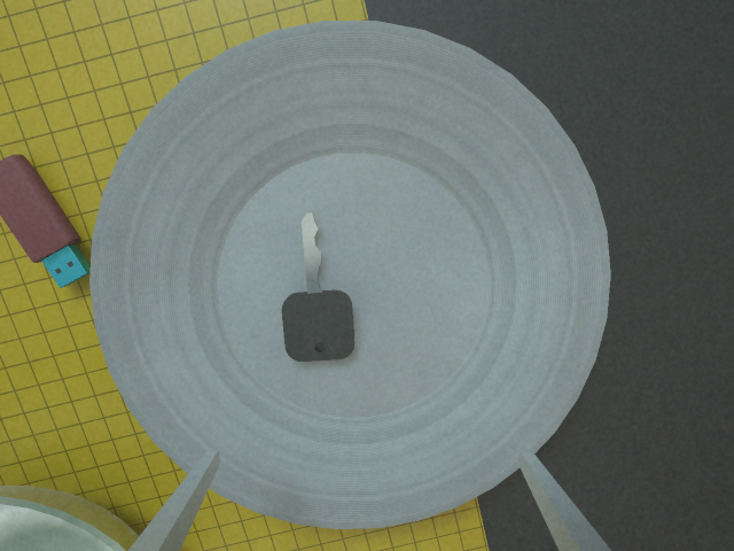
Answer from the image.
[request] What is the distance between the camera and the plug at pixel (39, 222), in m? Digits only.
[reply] 0.16
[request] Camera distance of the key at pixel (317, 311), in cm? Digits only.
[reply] 17
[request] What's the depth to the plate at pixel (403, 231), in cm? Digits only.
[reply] 17
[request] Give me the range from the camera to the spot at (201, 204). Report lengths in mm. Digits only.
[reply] 161
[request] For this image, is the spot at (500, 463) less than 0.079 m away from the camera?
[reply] Nope
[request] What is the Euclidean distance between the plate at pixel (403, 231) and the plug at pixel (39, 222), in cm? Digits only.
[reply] 13
